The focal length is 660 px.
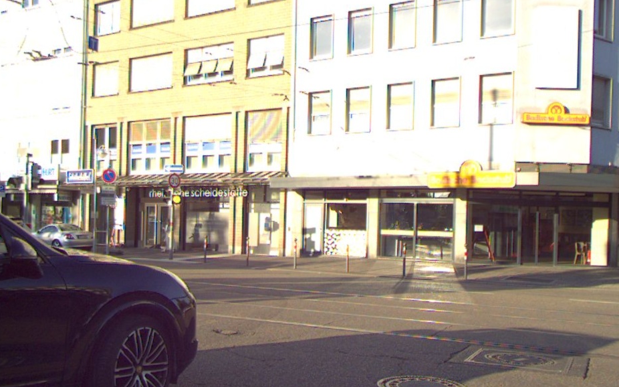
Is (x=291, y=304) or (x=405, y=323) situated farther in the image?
(x=291, y=304)

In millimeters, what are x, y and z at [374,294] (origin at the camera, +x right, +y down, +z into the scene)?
(1266, 1911, 13045)

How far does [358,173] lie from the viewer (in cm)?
2488

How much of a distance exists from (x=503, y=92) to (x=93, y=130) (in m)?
21.6

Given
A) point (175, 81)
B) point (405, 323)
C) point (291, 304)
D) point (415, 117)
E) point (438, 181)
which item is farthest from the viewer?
point (175, 81)

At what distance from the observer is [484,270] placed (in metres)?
21.1

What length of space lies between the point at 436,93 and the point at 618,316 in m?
15.5

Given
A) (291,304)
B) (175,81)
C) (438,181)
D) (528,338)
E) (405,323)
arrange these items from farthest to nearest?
1. (175,81)
2. (438,181)
3. (291,304)
4. (405,323)
5. (528,338)

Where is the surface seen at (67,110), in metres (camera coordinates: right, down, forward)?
(-13.45, -4.40, 35.97)

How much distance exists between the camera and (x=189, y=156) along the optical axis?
31997mm

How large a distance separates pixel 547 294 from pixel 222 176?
17170 millimetres

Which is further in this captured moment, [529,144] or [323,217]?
[323,217]

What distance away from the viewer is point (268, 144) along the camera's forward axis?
2935 centimetres

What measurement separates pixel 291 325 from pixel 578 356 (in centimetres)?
352

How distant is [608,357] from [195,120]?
2629cm

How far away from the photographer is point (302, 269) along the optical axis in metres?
20.2

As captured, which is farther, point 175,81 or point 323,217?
point 175,81

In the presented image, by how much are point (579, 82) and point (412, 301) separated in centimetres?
1511

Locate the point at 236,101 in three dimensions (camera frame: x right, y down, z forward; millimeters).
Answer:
(-3324, -4013, 30008)

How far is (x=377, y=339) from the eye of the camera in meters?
7.79

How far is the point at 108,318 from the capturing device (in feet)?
15.2

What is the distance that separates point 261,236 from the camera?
1160 inches

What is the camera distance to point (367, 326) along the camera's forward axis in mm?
8925
